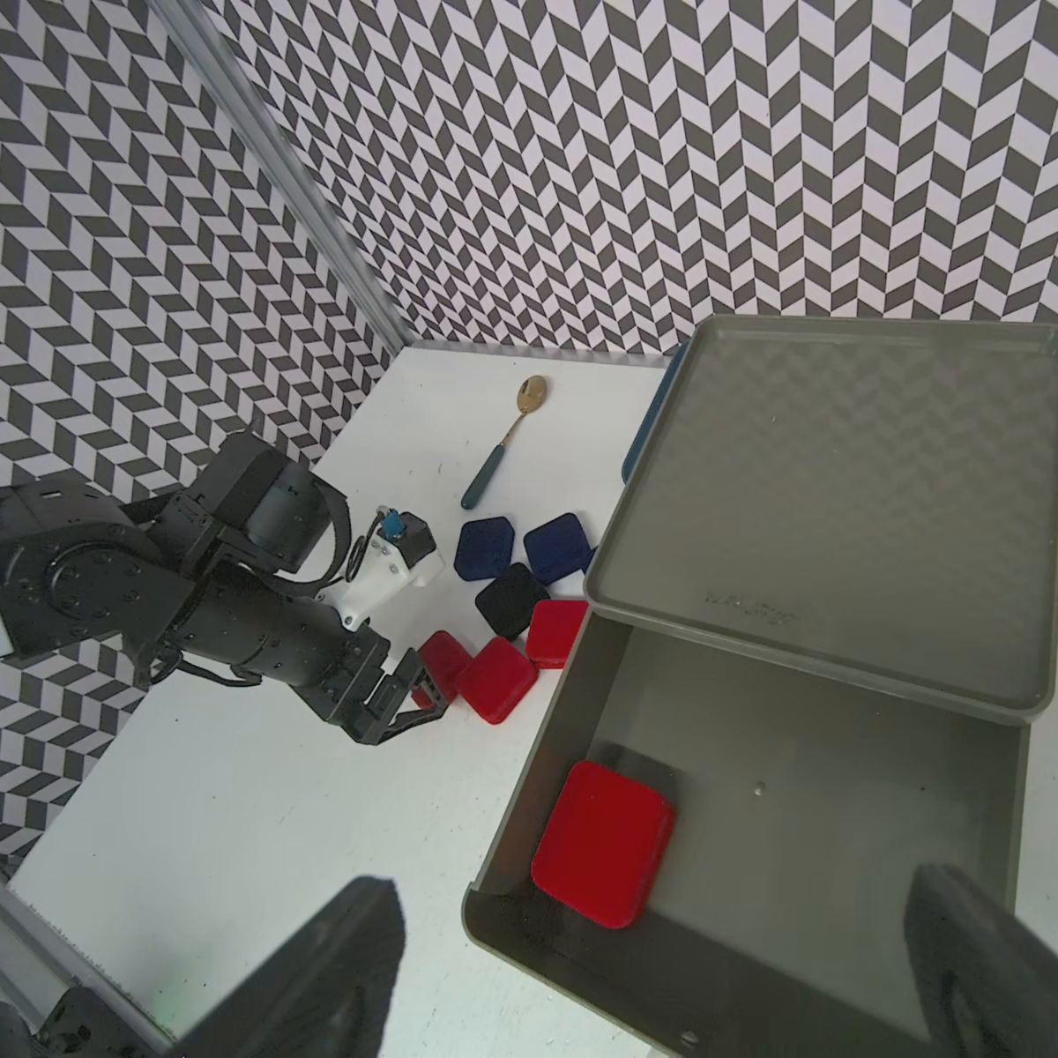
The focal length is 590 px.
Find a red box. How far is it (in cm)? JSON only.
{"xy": [609, 824], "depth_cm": 27.4}
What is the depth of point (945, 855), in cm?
25.0
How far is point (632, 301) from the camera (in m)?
0.619
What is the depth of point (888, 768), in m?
0.270
